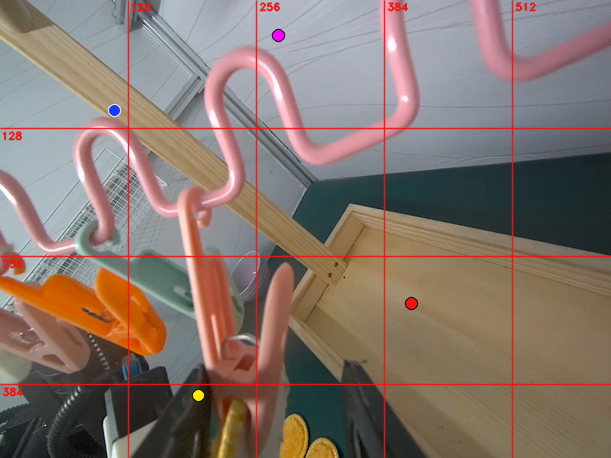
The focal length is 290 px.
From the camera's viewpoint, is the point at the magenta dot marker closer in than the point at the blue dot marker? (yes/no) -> No.
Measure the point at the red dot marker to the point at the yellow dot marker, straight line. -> 40 cm.
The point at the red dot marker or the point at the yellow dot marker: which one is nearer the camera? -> The point at the yellow dot marker.
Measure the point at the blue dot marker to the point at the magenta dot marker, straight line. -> 29 cm.
